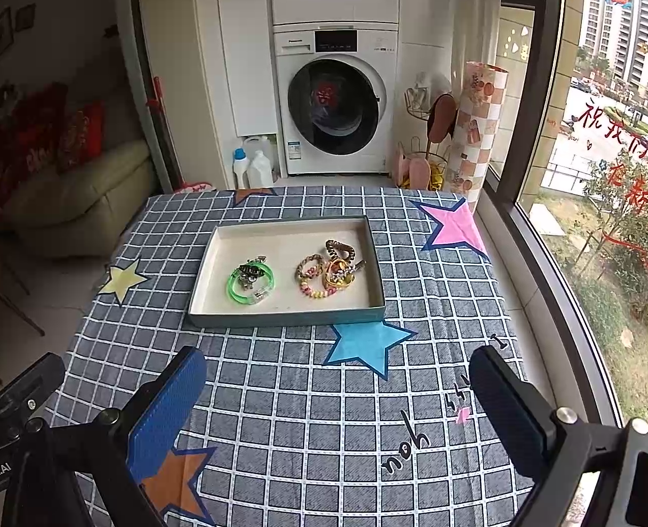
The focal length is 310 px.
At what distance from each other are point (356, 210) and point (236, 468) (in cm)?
51.6

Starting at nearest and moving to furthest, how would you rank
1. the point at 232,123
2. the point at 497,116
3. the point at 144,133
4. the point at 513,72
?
1. the point at 497,116
2. the point at 513,72
3. the point at 144,133
4. the point at 232,123

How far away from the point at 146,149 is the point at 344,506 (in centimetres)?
161.3

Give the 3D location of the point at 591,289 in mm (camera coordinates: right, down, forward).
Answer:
(945, 96, 805)

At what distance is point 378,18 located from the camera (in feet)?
3.58

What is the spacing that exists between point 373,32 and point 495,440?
5.054 feet

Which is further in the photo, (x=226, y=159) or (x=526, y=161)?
(x=226, y=159)

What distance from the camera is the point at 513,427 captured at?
0.235 ft

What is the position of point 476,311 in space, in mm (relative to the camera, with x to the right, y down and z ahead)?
(241, 76, 449)

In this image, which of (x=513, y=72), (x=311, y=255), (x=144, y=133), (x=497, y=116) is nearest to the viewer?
(x=311, y=255)

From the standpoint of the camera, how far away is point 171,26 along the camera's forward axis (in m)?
0.89

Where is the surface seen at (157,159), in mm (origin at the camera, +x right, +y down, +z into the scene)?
(-841, -520, 1358)

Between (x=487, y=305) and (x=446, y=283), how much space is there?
80 millimetres

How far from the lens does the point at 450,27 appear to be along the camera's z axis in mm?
1124

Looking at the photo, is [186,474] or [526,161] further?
[526,161]

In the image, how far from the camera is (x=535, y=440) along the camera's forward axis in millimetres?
59

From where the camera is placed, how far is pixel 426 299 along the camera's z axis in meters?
0.47

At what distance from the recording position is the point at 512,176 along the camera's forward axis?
117.5 centimetres

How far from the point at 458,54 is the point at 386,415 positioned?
153.4 centimetres

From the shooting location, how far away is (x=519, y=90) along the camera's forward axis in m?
1.09

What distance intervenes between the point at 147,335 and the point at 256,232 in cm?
27.7

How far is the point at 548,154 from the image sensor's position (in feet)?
3.21

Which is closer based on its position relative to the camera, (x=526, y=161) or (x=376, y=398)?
(x=376, y=398)
